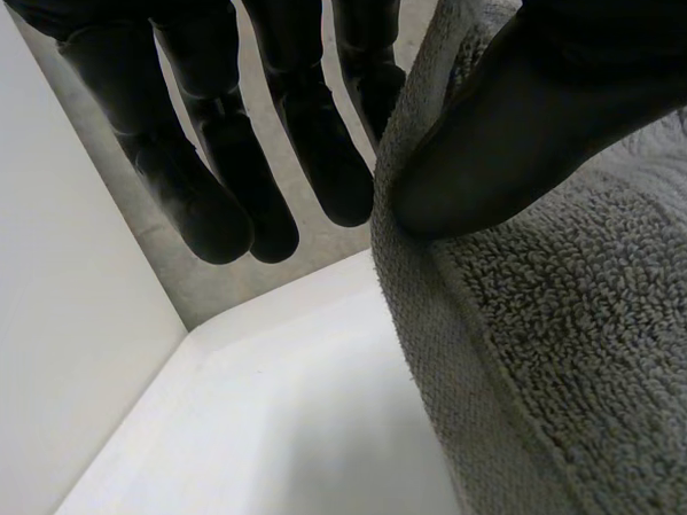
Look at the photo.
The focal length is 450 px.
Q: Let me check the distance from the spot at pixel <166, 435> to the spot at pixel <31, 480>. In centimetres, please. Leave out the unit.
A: 8.4
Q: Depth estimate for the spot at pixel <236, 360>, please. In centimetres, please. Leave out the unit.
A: 40.9
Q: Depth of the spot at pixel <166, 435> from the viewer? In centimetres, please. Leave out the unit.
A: 32.6
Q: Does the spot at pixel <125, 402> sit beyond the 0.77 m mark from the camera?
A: No.
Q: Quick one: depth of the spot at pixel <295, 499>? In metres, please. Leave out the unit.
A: 0.206
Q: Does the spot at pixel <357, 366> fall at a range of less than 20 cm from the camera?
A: No.
